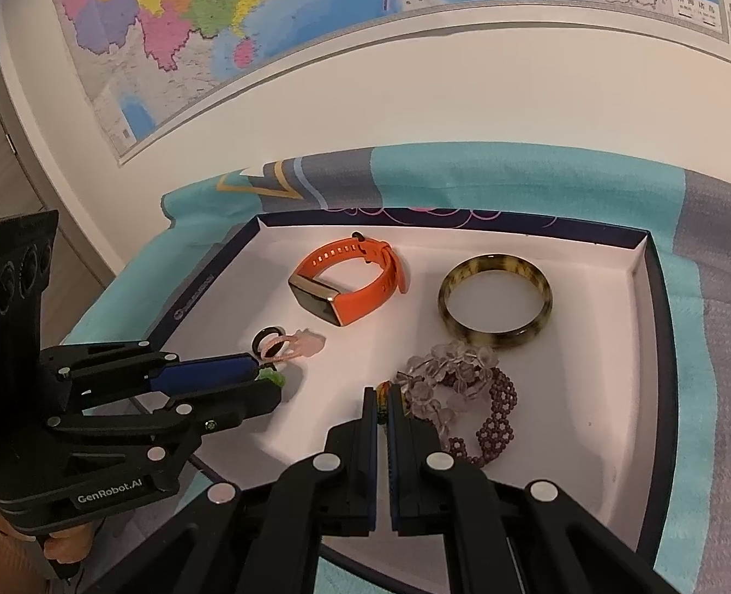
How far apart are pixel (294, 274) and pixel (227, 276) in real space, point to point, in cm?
8.7

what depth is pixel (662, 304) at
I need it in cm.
10.5

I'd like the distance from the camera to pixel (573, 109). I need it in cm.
17.3

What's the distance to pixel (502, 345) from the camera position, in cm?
14.7

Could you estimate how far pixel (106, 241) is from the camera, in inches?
41.8

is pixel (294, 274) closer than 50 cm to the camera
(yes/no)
yes

